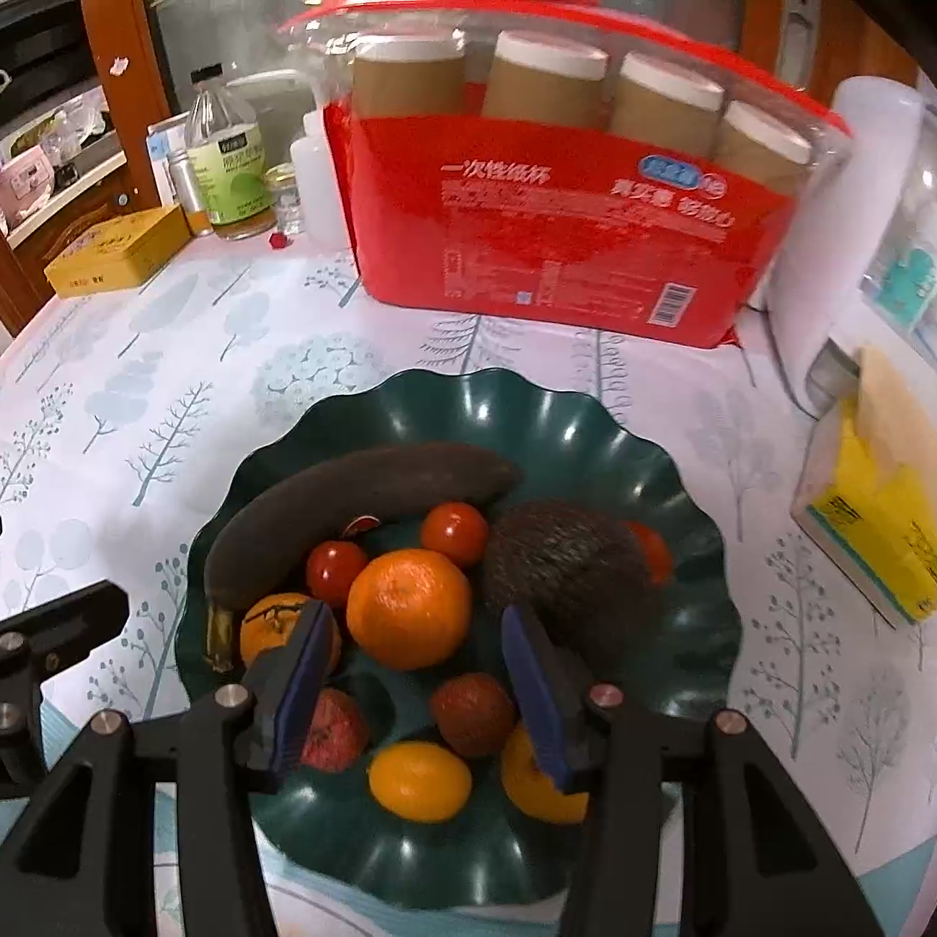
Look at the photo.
The physical width of the fruit at 409,606 comes out to 4.4 centimetres.
From the lens, the fruit at 409,606 is about 14.6 centimetres away.
